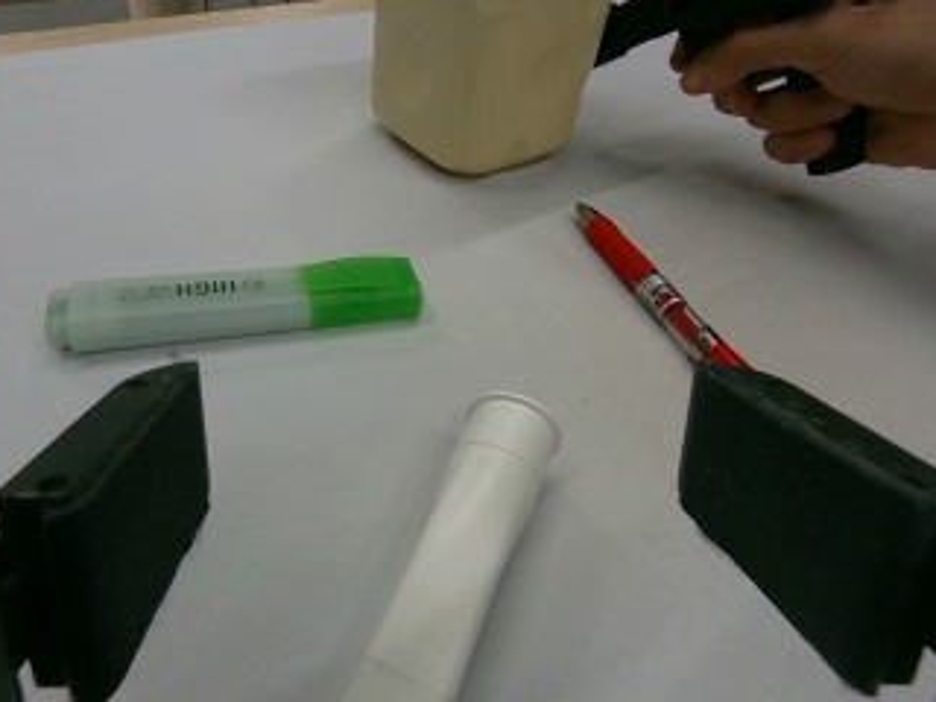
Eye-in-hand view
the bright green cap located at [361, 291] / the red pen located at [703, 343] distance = 119 mm
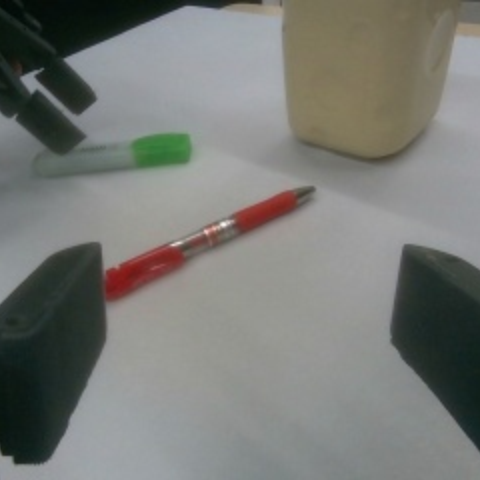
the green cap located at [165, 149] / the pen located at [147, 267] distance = 119 mm
